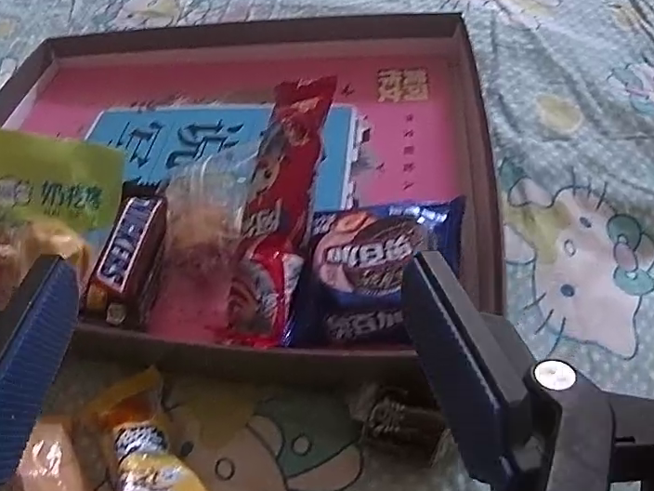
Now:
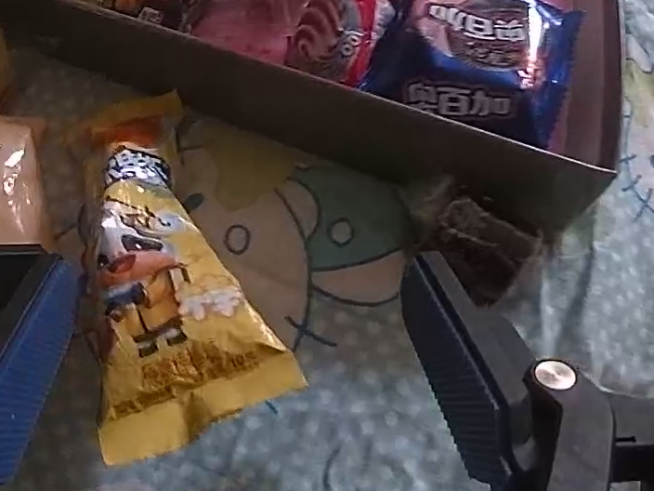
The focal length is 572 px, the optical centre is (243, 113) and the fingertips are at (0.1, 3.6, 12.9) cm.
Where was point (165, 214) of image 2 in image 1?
[166, 469]
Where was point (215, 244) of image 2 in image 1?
[208, 479]
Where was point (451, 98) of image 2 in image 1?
[361, 321]
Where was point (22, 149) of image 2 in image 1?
[59, 441]
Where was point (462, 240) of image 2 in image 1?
[388, 432]
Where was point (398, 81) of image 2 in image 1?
[318, 319]
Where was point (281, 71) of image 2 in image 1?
[222, 348]
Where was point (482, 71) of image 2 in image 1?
[378, 296]
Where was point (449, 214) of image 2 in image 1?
[374, 416]
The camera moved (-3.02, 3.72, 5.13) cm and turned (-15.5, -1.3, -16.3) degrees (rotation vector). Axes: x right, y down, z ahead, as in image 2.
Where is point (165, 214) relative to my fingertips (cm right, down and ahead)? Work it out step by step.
Match in image 1: (166, 469)
Lens distortion: too large to triangulate
Depth ≈ 13.3 cm
Right of the camera = (x - centre x) * depth / focal length = (165 - 243) * 13.3 / 572 = -1.8 cm
Down from the camera = (y - centre y) * depth / focal length = (214 - 113) * 13.3 / 572 = 2.3 cm
Offset = (right, down, depth) - fingertips = (-1.8, 2.3, 13.3) - (0.1, 3.6, 12.9) = (-1.9, -1.3, 0.4) cm
Would the fingertips close on that exact spot? maybe
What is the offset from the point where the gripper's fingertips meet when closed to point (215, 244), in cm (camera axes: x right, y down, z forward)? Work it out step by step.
Match in image 1: (208, 479)
Lens distortion: too large to triangulate
Depth ≈ 16.1 cm
Right of the camera = (x - centre x) * depth / focal length = (215 - 243) * 16.1 / 572 = -0.8 cm
Down from the camera = (y - centre y) * depth / focal length = (244 - 113) * 16.1 / 572 = 3.7 cm
Offset = (right, down, depth) - fingertips = (-0.8, 3.7, 16.1) - (0.1, 3.6, 12.9) = (-0.9, 0.1, 3.2) cm
Would the fingertips close on that exact spot? no
